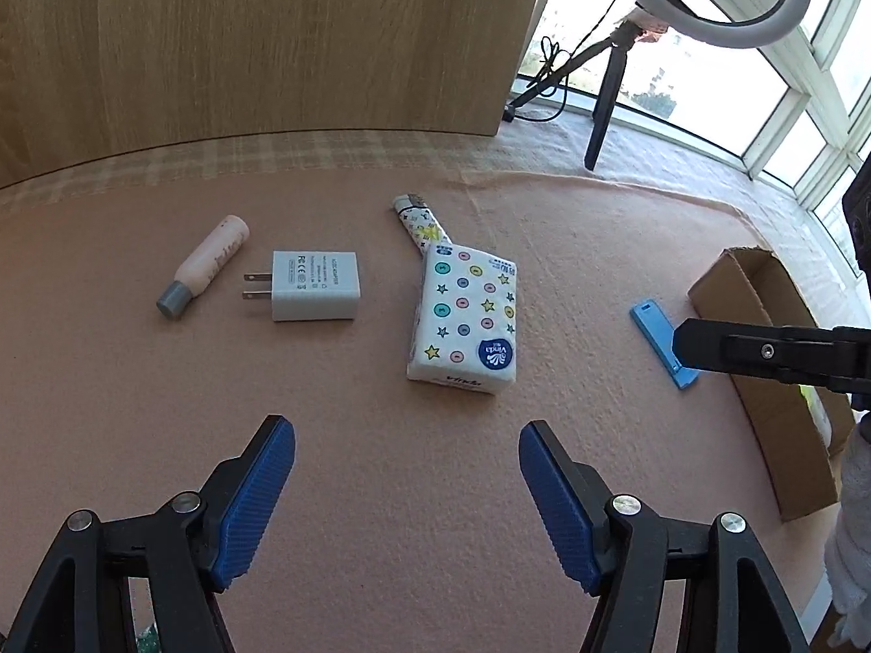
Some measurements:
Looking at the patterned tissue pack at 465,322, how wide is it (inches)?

2.2

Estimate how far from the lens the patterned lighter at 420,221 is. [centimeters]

26.6

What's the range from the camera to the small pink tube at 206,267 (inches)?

7.9

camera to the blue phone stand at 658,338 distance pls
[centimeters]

26.8

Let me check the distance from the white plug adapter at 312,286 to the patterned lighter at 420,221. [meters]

0.100

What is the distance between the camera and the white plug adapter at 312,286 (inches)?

7.9

